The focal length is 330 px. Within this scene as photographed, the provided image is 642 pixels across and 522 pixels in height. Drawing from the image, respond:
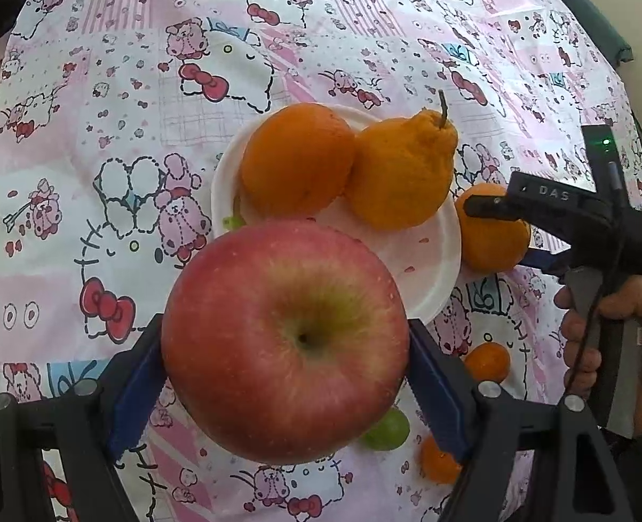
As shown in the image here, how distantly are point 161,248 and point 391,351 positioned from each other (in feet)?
0.556

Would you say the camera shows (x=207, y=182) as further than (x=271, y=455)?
Yes

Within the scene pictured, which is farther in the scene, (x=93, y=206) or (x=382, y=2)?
(x=382, y=2)

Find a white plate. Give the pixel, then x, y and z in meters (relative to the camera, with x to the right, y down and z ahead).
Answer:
[424,266], at (0.085, 0.005, 0.261)

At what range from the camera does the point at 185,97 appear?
9.39 inches

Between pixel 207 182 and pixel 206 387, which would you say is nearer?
pixel 206 387

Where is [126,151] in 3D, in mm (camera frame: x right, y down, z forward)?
(-146, -81, 208)

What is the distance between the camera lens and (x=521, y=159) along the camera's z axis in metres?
0.342

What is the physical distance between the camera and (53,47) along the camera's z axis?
19.5cm

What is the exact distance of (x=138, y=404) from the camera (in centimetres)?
7.5

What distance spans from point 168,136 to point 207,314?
0.663 feet

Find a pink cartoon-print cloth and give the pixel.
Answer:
(125, 105)

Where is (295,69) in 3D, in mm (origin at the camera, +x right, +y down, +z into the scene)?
(-22, -192, 289)

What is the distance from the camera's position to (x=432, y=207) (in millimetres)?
226

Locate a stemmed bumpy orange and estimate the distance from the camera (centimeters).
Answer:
(403, 169), 20.3 centimeters

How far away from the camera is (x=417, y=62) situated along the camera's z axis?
35.2 cm

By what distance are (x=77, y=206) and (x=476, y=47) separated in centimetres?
59.7

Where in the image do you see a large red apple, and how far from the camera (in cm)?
(285, 340), 8.5 cm

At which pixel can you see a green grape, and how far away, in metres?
(387, 431), 0.196 metres

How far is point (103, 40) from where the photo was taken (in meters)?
0.220

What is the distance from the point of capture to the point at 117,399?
2.56 inches

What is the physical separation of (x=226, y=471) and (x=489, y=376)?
20.6 cm
